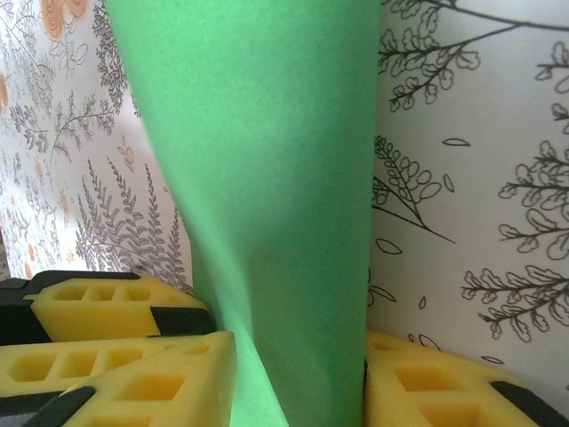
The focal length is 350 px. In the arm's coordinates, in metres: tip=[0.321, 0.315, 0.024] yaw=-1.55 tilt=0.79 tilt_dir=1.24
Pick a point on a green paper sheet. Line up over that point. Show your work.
Green paper sheet: pixel (255, 92)
Going straight down, the gripper lands at: (291, 345)
Gap right in the picture ≈ 0.000 m
Gap up in the picture ≈ 0.063 m
Picture right, in the arm's axes = (cos(yaw), sin(yaw)) = (cos(-1.55), sin(-1.55)) = (0.021, -1.000)
Picture up, in the arm's axes = (-sin(yaw), cos(yaw)) = (1.000, 0.021)
Move = gap right × picture right + gap up × picture up = 0.000 × (0.021, -1.000) + 0.063 × (1.000, 0.021) = (0.063, 0.001) m
Goal = tip + move = (0.321, 0.315) + (0.063, 0.001) = (0.384, 0.316) m
Distance to move = √(0.063² + 0.001²) = 0.063 m
Already lined up (within 0.02 m)? 0.063 ≥ 0.02, so no
